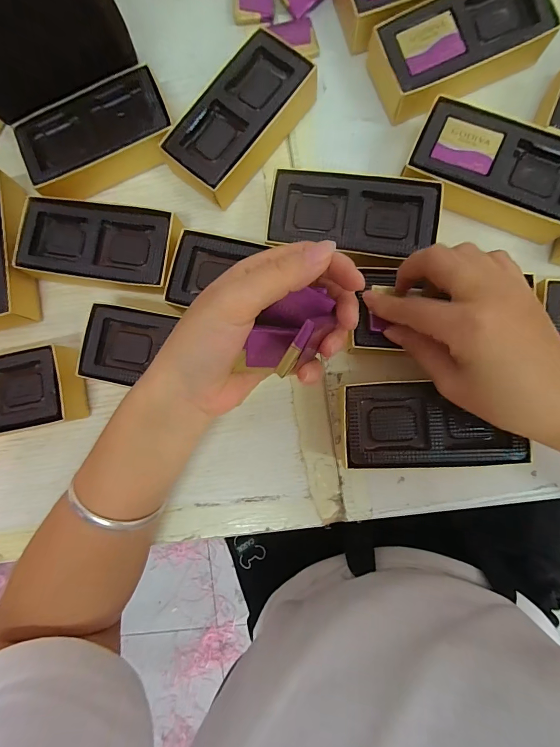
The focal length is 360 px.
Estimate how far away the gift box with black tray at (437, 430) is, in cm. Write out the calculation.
Edges: (346, 440), (529, 442)
Actual span ≈ 12.4 cm
Span in the image = sqrt((529 - 346)^2 + (442 - 440)^2) = 183 px
Distance = focal length * actual span / span in the image = 360 * 12.4 / 183 = 24.4 cm
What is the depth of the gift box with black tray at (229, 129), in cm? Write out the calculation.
Edges: (297, 51), (187, 184)
Actual span ≈ 12.8 cm
Span in the image = sqrt((297 - 187)^2 + (184 - 51)^2) = 173 px
Distance = focal length * actual span / span in the image = 360 * 12.8 / 173 = 26.6 cm
